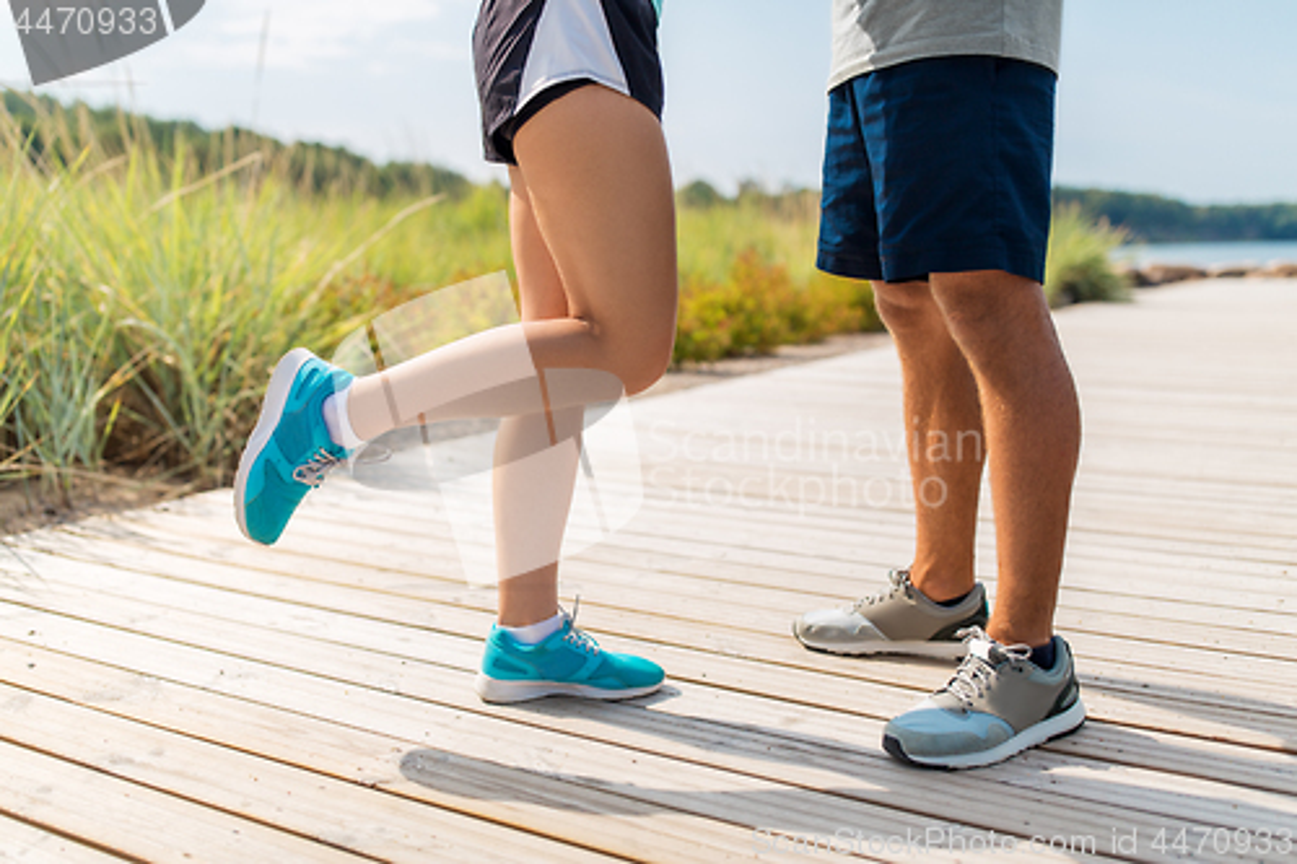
the gray sneaker located at (989, 709) longest visible dimension: 0.8 ft
the teal running shoe located at (286, 444)_width: 0.4 ft
